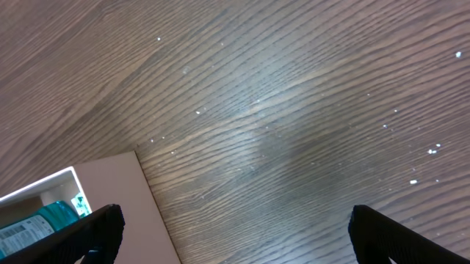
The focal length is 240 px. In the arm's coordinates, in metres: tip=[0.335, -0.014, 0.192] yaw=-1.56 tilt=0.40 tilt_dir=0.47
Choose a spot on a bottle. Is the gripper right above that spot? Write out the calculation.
Bottle: at (56, 215)
Spot straight below the gripper: (263, 147)
Error right in the image: about -0.286 m
Error up in the image: about -0.105 m
Image right, in the arm's axes = (cos(yaw), sin(yaw)) = (cos(-1.56), sin(-1.56)) = (0.011, -1.000)
Image up, in the arm's axes = (-sin(yaw), cos(yaw)) = (1.000, 0.011)
Move = error right * image right + error up * image up = -0.286 * (0.011, -1.000) + (-0.105) * (1.000, 0.011) = (-0.108, 0.285) m
Goal = tip + move = (0.335, -0.014) + (-0.108, 0.285) = (0.227, 0.271) m
Distance to move = sqrt((-0.108)^2 + 0.285^2) = 0.305 m
Lined up (within 0.02 m)? 0.305 >= 0.02, so no
